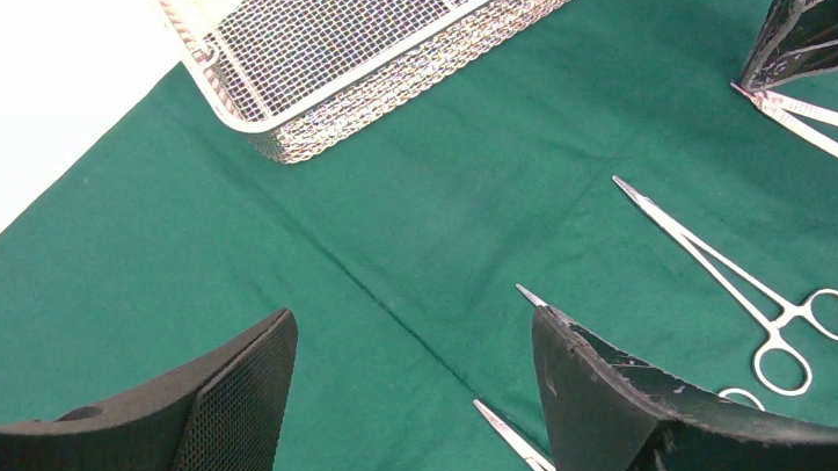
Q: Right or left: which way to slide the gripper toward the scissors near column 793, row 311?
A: Right, no doubt.
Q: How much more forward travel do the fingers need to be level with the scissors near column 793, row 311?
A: Estimated 0.082 m.
